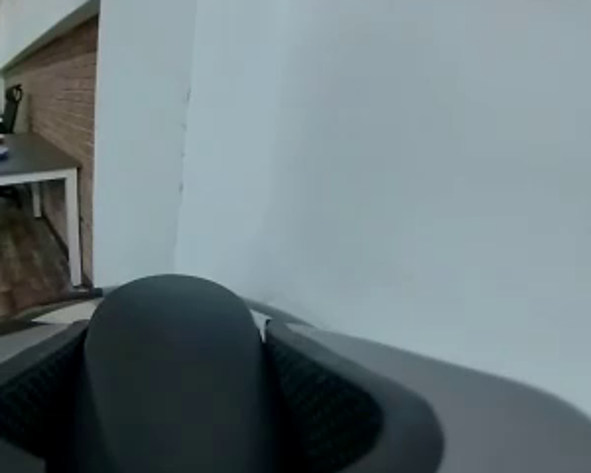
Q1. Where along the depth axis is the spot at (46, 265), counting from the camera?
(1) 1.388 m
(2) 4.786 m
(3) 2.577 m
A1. 1

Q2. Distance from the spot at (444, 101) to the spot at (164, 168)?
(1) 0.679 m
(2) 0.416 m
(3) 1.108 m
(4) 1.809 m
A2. 2

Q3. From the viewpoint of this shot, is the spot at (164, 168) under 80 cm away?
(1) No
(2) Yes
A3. 2

